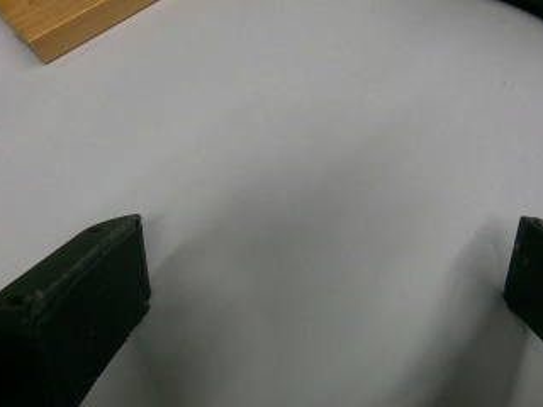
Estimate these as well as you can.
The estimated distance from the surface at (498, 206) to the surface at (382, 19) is 0.086 meters.
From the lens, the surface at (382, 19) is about 0.144 meters away.
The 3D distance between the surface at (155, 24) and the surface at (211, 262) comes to 0.100 meters.
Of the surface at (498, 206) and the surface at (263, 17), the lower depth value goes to the surface at (498, 206).
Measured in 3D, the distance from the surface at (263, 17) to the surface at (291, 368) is 0.128 meters.
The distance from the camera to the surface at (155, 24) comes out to 0.147 meters.
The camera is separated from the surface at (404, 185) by 0.114 meters.
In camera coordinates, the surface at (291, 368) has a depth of 0.094 meters.
